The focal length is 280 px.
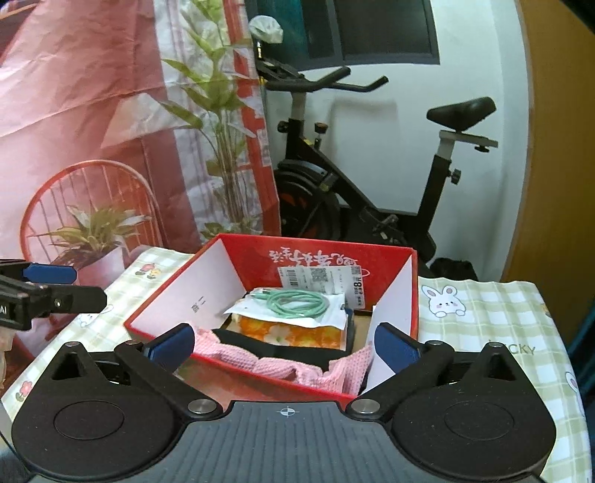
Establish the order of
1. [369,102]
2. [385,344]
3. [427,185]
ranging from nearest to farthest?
1. [385,344]
2. [427,185]
3. [369,102]

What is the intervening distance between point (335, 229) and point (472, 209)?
0.642 metres

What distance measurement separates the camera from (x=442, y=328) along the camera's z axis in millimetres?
372

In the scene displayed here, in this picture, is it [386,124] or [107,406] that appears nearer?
[107,406]

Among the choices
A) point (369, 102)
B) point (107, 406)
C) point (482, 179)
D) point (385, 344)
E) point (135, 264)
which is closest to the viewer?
point (107, 406)

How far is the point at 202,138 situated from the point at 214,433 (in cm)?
88.4

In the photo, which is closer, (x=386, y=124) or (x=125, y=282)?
(x=125, y=282)

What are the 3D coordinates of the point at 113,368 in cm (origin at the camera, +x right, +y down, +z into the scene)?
(-5.7, 3.6, 7.4)

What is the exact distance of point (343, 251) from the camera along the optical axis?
1.238ft

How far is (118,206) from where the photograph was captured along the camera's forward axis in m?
0.626

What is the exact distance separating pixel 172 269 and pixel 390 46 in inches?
51.68

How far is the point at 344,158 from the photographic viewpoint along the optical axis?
1.269 m

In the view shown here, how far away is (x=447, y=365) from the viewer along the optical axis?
0.072m

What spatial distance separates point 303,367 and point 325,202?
0.930 meters

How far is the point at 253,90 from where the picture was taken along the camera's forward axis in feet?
2.871

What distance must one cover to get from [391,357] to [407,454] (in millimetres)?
73

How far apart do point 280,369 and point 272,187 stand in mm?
919

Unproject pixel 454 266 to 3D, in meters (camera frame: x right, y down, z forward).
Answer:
(0.784, 0.034, 1.111)

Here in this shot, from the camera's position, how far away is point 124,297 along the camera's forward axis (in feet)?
1.786

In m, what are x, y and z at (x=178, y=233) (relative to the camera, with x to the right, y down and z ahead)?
(-0.332, -0.082, 0.816)

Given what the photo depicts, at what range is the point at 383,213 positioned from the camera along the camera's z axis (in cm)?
90.5

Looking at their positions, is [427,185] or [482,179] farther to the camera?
[482,179]

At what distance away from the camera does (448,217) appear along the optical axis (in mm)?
1096
